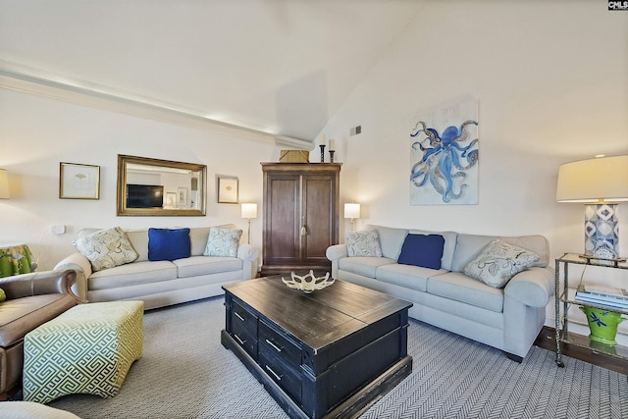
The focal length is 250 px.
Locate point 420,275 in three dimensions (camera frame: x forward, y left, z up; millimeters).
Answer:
(2535, -1083, -669)

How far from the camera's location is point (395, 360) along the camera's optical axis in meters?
1.70

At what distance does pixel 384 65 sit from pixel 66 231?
16.4 feet

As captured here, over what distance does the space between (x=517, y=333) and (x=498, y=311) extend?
172 mm

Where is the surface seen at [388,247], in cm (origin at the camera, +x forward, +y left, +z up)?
(349, -104, -54)

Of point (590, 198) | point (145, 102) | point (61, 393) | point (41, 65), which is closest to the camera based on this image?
point (61, 393)

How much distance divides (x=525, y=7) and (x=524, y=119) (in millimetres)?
1141

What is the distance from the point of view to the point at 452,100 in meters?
3.21

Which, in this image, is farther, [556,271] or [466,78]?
[466,78]

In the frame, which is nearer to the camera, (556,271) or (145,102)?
(556,271)

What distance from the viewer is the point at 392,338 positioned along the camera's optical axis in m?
1.68

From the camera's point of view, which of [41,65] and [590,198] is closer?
[590,198]

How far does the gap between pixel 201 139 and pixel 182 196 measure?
38.4 inches

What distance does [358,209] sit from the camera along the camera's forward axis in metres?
4.17

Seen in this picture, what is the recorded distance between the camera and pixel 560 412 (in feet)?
4.64

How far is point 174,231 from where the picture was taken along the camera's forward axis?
11.0 ft

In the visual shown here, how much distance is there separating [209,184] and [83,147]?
5.20 ft

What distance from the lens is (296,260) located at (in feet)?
13.5

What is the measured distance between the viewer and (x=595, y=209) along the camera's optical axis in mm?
1971

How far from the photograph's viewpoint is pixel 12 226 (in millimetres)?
2760

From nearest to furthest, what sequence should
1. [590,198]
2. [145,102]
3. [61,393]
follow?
1. [61,393]
2. [590,198]
3. [145,102]

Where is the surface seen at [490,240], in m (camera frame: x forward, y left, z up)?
(2.68, -1.90, -0.34)

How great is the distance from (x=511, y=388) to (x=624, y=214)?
5.97 ft
